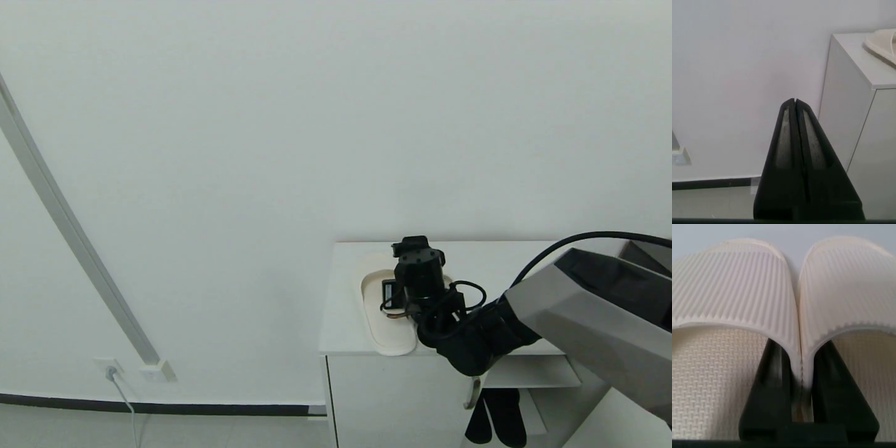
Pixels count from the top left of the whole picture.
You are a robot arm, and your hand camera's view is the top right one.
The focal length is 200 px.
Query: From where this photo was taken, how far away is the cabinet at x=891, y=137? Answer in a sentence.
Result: The camera's distance to the cabinet at x=891, y=137 comes out to 404mm.
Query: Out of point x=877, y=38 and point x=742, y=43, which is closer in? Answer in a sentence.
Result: Of point x=877, y=38 and point x=742, y=43, the camera is closer to point x=877, y=38.
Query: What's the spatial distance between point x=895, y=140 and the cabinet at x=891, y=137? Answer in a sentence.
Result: The straight-line distance between point x=895, y=140 and the cabinet at x=891, y=137 is 15mm.
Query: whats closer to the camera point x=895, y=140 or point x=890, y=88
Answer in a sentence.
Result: In this photo, of point x=895, y=140 and point x=890, y=88, the one closer to the camera is point x=890, y=88.
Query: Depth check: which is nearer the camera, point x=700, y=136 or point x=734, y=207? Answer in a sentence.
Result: Checking point x=700, y=136 against point x=734, y=207, the one with less depth is point x=700, y=136.
